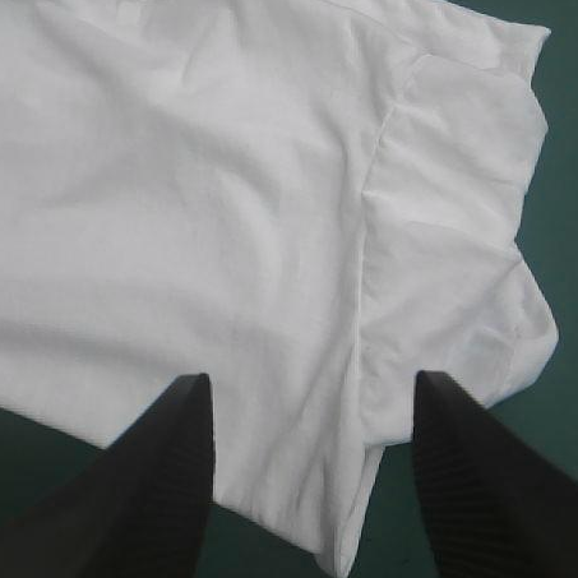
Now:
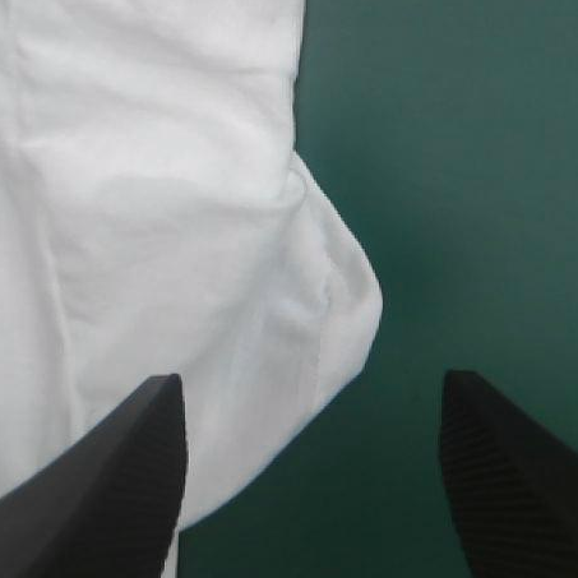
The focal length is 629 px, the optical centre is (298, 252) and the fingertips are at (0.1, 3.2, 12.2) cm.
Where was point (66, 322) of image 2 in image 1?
[361, 295]
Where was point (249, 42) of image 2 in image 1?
[506, 167]
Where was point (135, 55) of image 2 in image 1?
[441, 159]
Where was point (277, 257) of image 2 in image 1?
[489, 298]
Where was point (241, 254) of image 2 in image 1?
[480, 278]
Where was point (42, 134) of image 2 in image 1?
[377, 189]
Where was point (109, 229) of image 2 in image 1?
[407, 245]
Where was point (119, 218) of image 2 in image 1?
[414, 241]
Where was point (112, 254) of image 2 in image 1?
[404, 260]
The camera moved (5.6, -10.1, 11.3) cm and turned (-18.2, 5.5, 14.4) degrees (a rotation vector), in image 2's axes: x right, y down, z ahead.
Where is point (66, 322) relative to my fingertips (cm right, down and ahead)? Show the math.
Same point in image 1: (361, 295)
Lens distortion: small
Without the rotation = (361, 295) rotated by (18.2, -5.5, -14.4) degrees = (285, 84)
Parallax in y = 84 - 322 = -238 px
Pixels from centre = 84 - 252 = -168 px
Depth = (focal length * move down - pixels from centre * move ahead) / parallax = (629 * (-10.1) - (-168) * 11.3) / (-238) = (-6352.9 - (-1898.4)) / (-238) = -4454.5 / (-238) = 18.7 cm
Right of the camera = (x - centre x) * depth / focal length = (66 - 298) * 18.7 / 629 = -6.9 cm
Down from the camera = (y - centre y) * depth / focal length = (322 - 252) * 18.7 / 629 = 2.1 cm
From the fingertips = (right, down, depth) - fingertips = (-6.9, 2.1, 18.7) - (0.1, 3.2, 12.2) = (-7.0, -1.1, 6.5) cm
Between the fingers? no
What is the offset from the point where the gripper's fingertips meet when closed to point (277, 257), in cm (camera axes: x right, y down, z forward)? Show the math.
Same point in image 1: (489, 298)
Lens distortion: small
Without the rotation = (489, 298) rotated by (18.2, -5.5, -14.4) degrees = (411, 55)
Parallax in y = 55 - 257 = -202 px
Pixels from centre = 55 - 252 = -197 px
Depth = (focal length * move down - pixels from centre * move ahead) / parallax = (629 * (-10.1) - (-197) * 11.3) / (-202) = (-6352.9 - (-2226.1)) / (-202) = -4126.8 / (-202) = 20.4 cm
Right of the camera = (x - centre x) * depth / focal length = (277 - 298) * 20.4 / 629 = -0.7 cm
Down from the camera = (y - centre y) * depth / focal length = (257 - 252) * 20.4 / 629 = 0.2 cm
From the fingertips = (right, down, depth) - fingertips = (-0.7, 0.2, 20.4) - (0.1, 3.2, 12.2) = (-0.8, -3.0, 8.2) cm
Between the fingers? no
